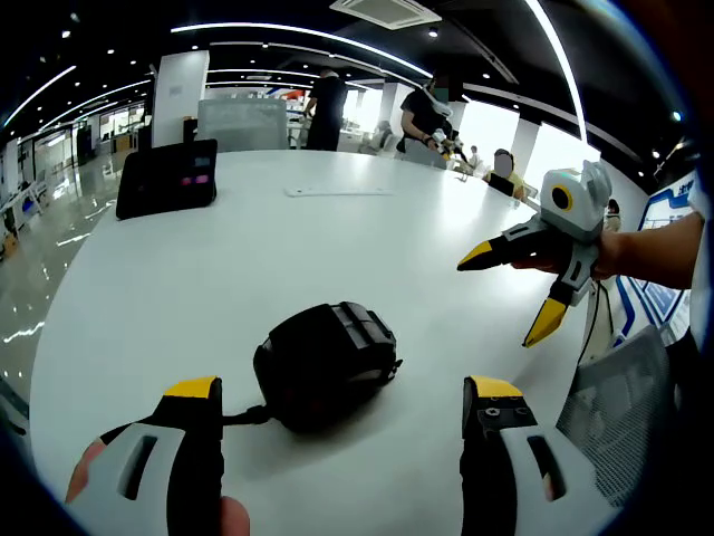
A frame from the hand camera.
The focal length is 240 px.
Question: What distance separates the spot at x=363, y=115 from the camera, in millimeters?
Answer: Roughly 5516 mm.

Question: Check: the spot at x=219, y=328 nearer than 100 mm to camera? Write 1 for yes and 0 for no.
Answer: 0

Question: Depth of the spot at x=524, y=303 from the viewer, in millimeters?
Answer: Maybe 327 mm.

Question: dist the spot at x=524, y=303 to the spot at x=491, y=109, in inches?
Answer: ~243.0 in

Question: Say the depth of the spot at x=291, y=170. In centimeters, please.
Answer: That's 66.8 cm.

